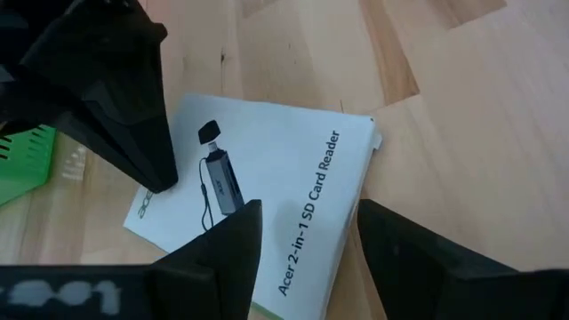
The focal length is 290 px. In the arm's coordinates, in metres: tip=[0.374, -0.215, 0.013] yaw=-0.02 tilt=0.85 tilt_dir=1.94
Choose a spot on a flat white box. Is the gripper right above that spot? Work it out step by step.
Flat white box: pixel (266, 187)
Spot straight below the gripper: (316, 215)
Offset right in the image ≈ -0.022 m
Offset up in the image ≈ 0.015 m
Image right, in the arm's axes = (cos(yaw), sin(yaw)) = (cos(-0.02), sin(-0.02)) = (1.000, -0.020)
Image up, in the arm's axes = (-sin(yaw), cos(yaw)) = (0.020, 1.000)
Move = offset right × image right + offset up × image up = -0.022 × (1.000, -0.020) + 0.015 × (0.020, 1.000) = (-0.022, 0.015) m
New position = tip + move = (0.374, -0.215) + (-0.022, 0.015) = (0.352, -0.200) m
Length of the move = √((-0.022)² + 0.015²) = 0.027 m
Lined up (within 0.02 m)? 0.027 ≥ 0.02, so no
